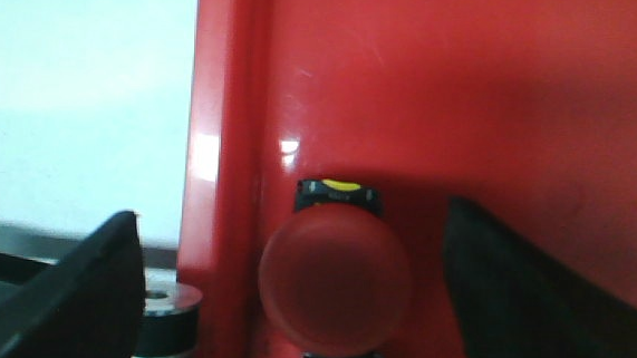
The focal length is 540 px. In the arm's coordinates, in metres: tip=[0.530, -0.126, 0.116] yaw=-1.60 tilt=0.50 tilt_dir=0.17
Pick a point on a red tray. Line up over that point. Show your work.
Red tray: at (423, 27)
Where the gripper would land: (308, 232)
Offset right in the picture ≈ 0.042 m
Offset up in the picture ≈ 0.072 m
Picture right, in the arm's axes = (cos(yaw), sin(yaw)) = (cos(-1.60), sin(-1.60)) = (-0.029, -1.000)
Picture up, in the arm's axes = (-sin(yaw), cos(yaw)) = (1.000, -0.029)
Move = offset right × picture right + offset up × picture up = 0.042 × (-0.029, -1.000) + 0.072 × (1.000, -0.029) = (0.071, -0.044) m
Goal = tip + move = (0.530, -0.126) + (0.071, -0.044) = (0.601, -0.170) m
Length of the move = √(0.071² + (-0.044)²) = 0.084 m
Lined up before moving (within 0.02 m)? 0.084 ≥ 0.02, so no
